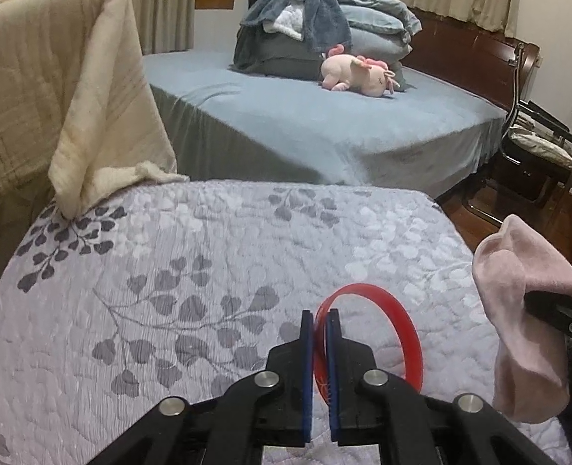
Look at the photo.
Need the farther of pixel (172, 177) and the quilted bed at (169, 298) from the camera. pixel (172, 177)
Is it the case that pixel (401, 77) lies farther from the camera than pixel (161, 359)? Yep
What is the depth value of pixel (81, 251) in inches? 11
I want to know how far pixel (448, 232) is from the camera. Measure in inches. 14
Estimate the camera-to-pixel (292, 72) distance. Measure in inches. 50
